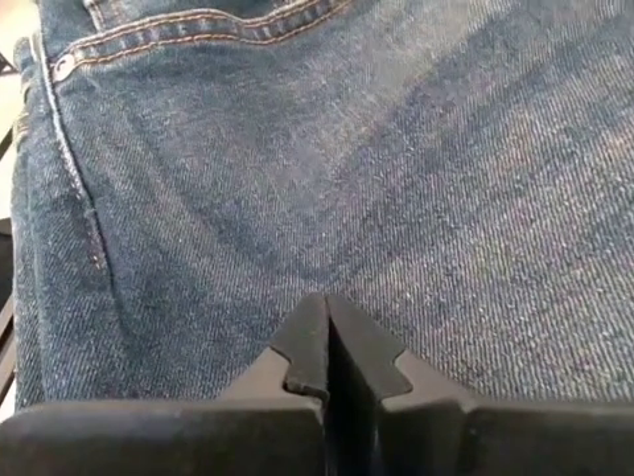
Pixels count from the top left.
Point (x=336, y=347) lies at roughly eight centimetres from the camera.
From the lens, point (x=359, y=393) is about seven centimetres away.
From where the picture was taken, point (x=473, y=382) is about eleven centimetres away.
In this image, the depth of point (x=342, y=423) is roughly eight centimetres.
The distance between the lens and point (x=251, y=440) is three centimetres.
